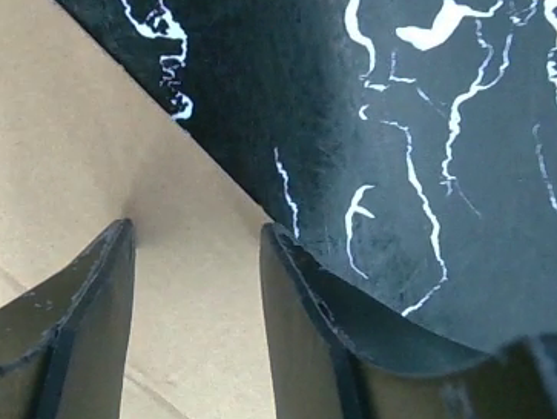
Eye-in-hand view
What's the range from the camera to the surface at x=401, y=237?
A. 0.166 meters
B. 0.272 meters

A.

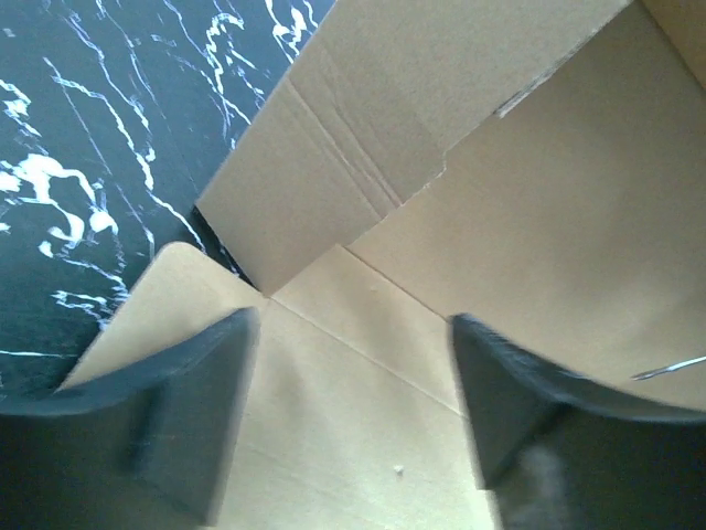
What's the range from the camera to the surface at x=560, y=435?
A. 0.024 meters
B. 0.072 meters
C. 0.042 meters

B.

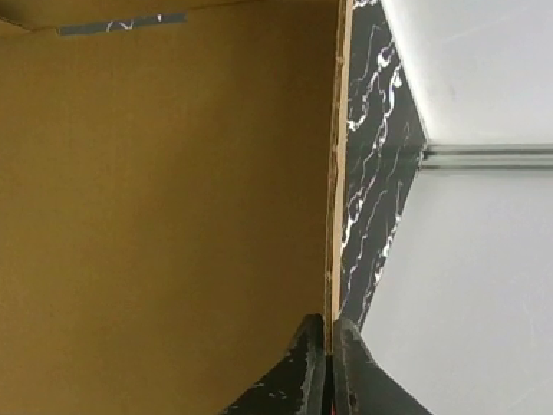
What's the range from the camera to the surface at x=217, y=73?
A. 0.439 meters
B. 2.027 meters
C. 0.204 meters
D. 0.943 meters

C.

